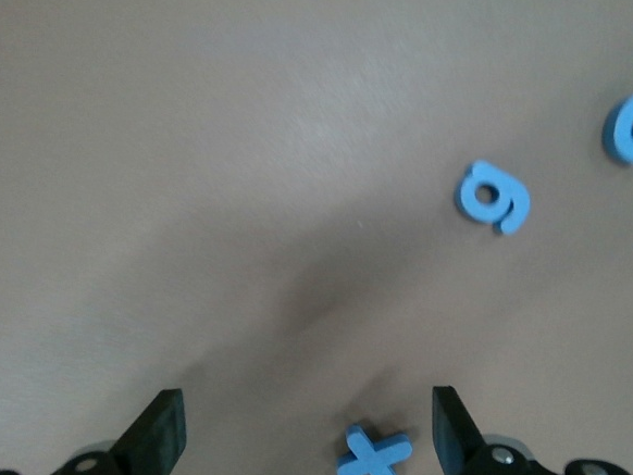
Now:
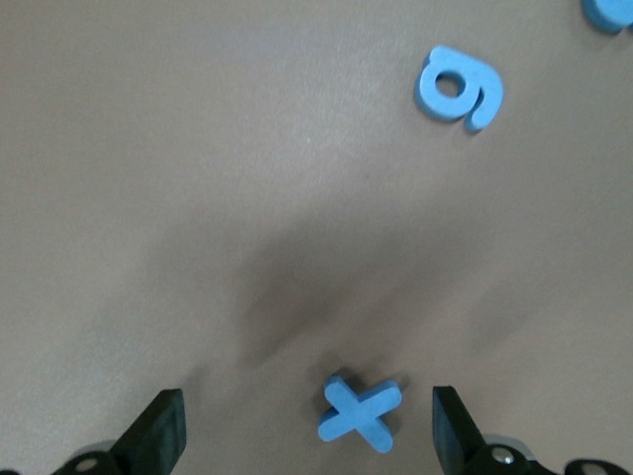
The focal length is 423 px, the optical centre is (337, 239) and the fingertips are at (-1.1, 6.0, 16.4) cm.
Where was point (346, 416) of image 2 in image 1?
[362, 462]
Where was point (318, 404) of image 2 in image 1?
[338, 449]
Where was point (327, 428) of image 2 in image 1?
[345, 471]
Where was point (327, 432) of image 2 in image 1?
[345, 473]
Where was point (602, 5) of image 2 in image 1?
[619, 143]
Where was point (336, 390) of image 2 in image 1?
[357, 439]
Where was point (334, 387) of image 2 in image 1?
[355, 436]
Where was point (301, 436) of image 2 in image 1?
[321, 474]
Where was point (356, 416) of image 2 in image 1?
[371, 463]
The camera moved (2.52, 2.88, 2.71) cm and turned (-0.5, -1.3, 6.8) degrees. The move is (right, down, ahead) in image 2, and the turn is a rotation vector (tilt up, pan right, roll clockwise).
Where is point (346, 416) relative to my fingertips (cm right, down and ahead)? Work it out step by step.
In image 1: (362, 462)
Lens distortion: small
Corrected for the turn = (362, 462) rotated by (0.5, 1.3, -6.8) degrees = (397, 453)
Shift in x = 397 − 346 = 51 px
Pixels from centre = 397 − 337 = 60 px
Depth = (focal length × move right − pixels from centre × move ahead) ÷ shift = (423 × 2.52 − 60 × 2.71) ÷ 51 = (1065.96 − 162.6) ÷ 51 = 903.36 ÷ 51 = 17.7 cm
Right of the camera = (x − centre x) × depth ÷ focal length = (346 − 337) × 17.7 ÷ 423 = 0.4 cm
Down from the camera = (y − centre y) × depth ÷ focal length = (416 − 239) × 17.7 ÷ 423 = 7.4 cm
From the fingertips = (right, down, depth) − fingertips = (0.4, 7.4, 17.7) − (-1.1, 6.0, 16.4) = (1.5, 1.4, 1.3) cm
Would the fingertips close on that exact spot? maybe
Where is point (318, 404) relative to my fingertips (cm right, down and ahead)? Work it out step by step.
In image 1: (338, 449)
Lens distortion: small
Corrected for the turn = (338, 449) rotated by (0.5, 1.3, -6.8) degrees = (372, 442)
Shift in x = 372 − 318 = 54 px
Pixels from centre = 372 − 337 = 35 px
Depth = (focal length × move right − pixels from centre × move ahead) ÷ shift = (423 × 2.52 − 35 × 2.71) ÷ 54 = (1065.96 − 94.85) ÷ 54 = 971.11 ÷ 54 = 18.0 cm
Right of the camera = (x − centre x) × depth ÷ focal length = (318 − 337) × 18.0 ÷ 423 = -0.8 cm
Down from the camera = (y − centre y) × depth ÷ focal length = (404 − 239) × 18.0 ÷ 423 = 7.0 cm
From the fingertips = (right, down, depth) − fingertips = (-0.8, 7.0, 18.0) − (-1.1, 6.0, 16.4) = (0.3, 1.0, 1.6) cm
Would the fingertips close on that exact spot? no
